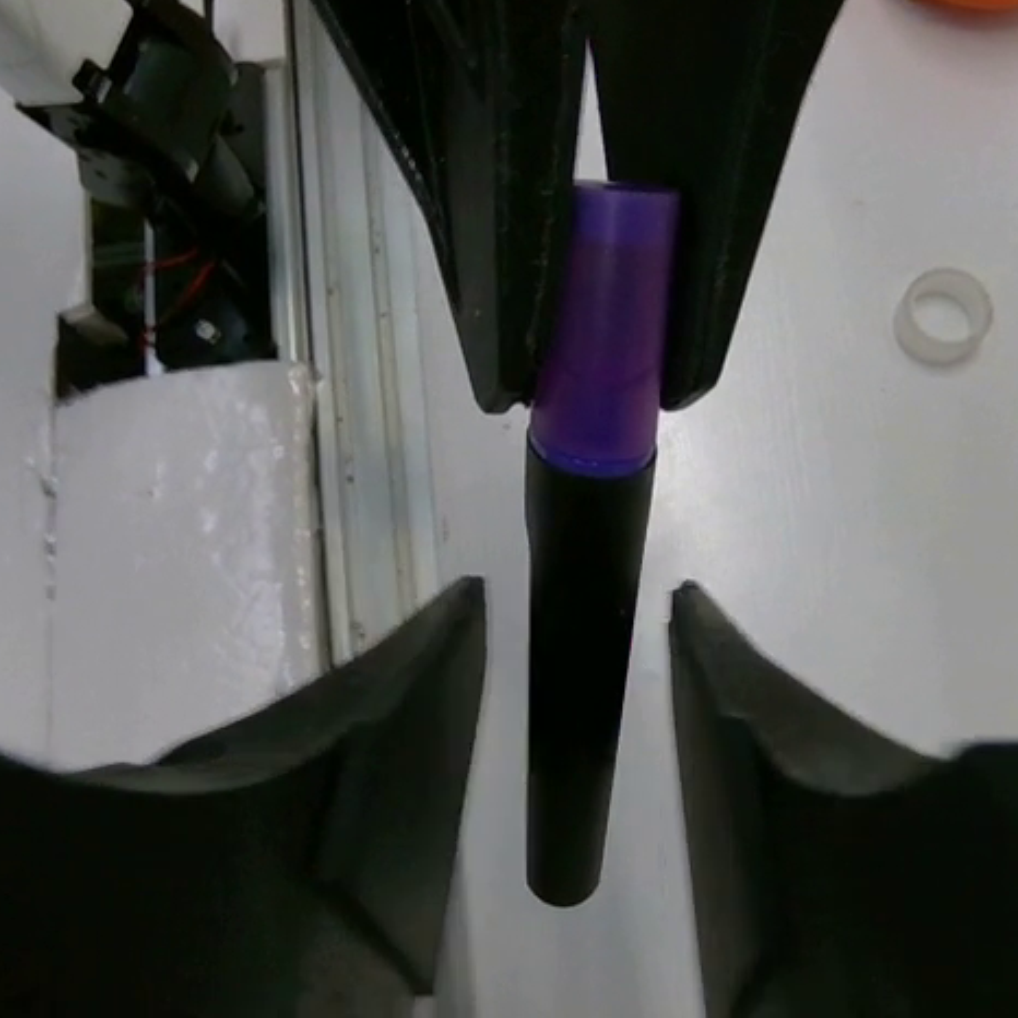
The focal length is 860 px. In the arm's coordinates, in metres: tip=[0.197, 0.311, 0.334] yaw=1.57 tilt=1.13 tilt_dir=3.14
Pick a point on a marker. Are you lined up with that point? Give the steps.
Marker: at (593, 440)
Spot straight below the gripper: (575, 597)
Error right in the picture ≈ 0.005 m
Error up in the picture ≈ 0.013 m
Picture right, in the arm's axes = (cos(yaw), sin(yaw)) = (cos(1.57), sin(1.57)) = (0.001, 1.000)
Picture up, in the arm's axes = (-sin(yaw), cos(yaw)) = (-1.000, 0.001)
Move = error right * picture right + error up * picture up = 0.005 * (0.001, 1.000) + 0.013 * (-1.000, 0.001) = (-0.013, 0.005) m
Target = tip + move = (0.197, 0.311) + (-0.013, 0.005) = (0.184, 0.316) m
Length of the move = sqrt((-0.013)^2 + 0.005^2) = 0.014 m
Lined up (within 0.02 m)? 0.014 < 0.02, so yes
